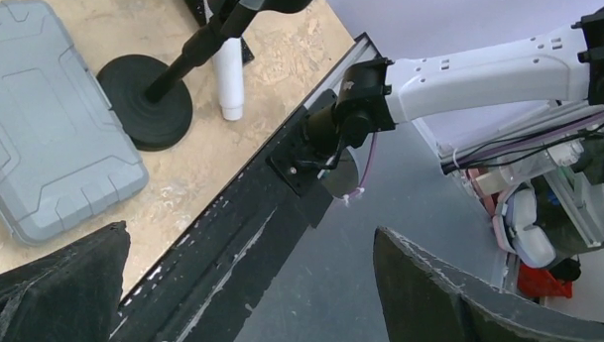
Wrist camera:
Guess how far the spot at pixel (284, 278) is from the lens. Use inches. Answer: 19.8 in
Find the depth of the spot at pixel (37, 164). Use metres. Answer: 0.316 m
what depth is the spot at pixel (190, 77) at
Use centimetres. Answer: 50.6 cm
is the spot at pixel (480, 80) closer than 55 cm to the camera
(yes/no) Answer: Yes
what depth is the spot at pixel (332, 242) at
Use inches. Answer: 22.7 in
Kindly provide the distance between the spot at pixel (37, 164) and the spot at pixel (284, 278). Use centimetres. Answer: 29.4 cm
